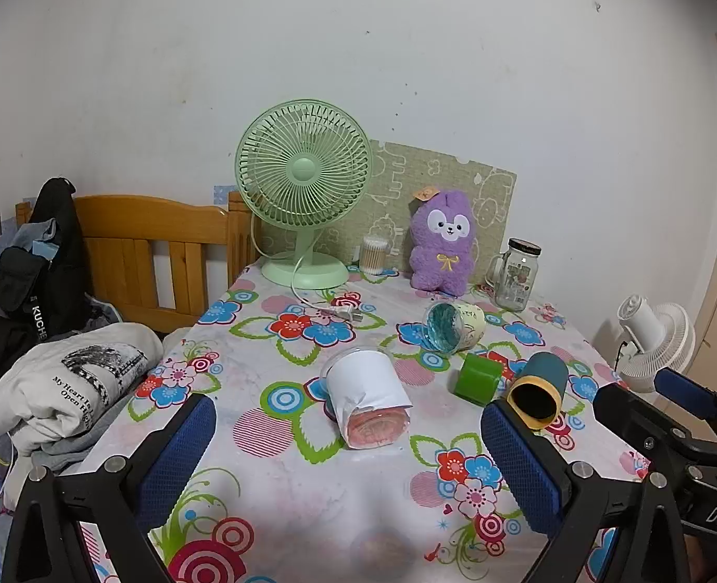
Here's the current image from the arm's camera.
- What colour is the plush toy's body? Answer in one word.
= Purple
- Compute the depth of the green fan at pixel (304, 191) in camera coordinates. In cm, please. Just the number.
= 47.5
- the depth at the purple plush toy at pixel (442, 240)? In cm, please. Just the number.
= 62.4
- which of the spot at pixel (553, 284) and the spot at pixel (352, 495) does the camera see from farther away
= spot at pixel (553, 284)
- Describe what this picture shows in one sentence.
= A gripper reaches over a table with a floral cloth that holds a desk fan, a stuffed toy, a jar with a handle and several containers lying on their sides, with a bed and clothes to the left.
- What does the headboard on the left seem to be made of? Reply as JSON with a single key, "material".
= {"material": "wood"}
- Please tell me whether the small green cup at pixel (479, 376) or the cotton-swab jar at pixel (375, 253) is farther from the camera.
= cotton-swab jar
